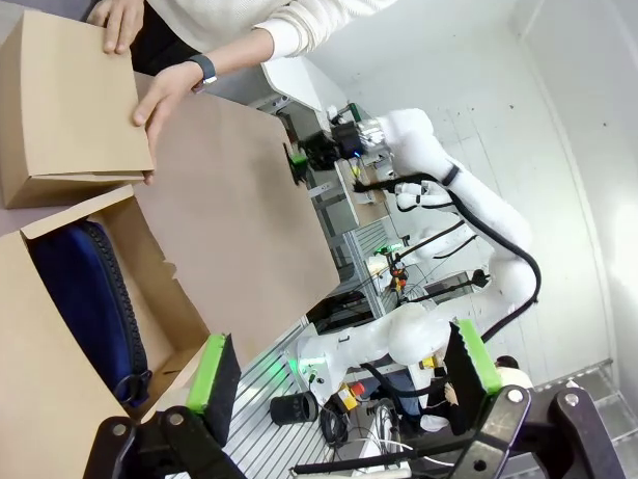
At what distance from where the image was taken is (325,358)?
1054 mm

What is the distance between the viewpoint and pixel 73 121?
1.178 feet

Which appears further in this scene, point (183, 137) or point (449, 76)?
point (449, 76)

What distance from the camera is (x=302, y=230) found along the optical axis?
1.089m

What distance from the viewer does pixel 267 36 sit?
59.5 centimetres

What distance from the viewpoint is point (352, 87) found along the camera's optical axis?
3.386 m

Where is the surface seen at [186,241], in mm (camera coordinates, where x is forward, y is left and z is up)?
(629, 232, -3)

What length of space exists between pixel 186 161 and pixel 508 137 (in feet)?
10.093

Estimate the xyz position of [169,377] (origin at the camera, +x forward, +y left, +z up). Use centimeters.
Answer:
(41.1, 18.1, -16.7)

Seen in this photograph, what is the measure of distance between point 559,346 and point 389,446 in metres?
2.873

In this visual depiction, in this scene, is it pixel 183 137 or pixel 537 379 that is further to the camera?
pixel 537 379

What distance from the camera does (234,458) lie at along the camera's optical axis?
71.1 centimetres

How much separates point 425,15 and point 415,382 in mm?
2651

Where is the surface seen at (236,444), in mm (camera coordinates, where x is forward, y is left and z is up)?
(732, 184, -450)

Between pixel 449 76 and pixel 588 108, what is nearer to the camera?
pixel 588 108

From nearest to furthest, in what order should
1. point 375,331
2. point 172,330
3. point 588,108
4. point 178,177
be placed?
point 172,330, point 178,177, point 375,331, point 588,108

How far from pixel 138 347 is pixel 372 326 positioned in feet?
2.581

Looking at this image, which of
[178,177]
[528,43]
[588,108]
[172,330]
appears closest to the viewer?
[172,330]

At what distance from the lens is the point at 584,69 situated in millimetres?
1991

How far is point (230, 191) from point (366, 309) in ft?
6.101

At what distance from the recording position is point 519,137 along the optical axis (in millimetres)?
2928

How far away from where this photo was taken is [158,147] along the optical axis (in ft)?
2.068

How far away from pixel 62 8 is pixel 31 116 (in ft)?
5.857
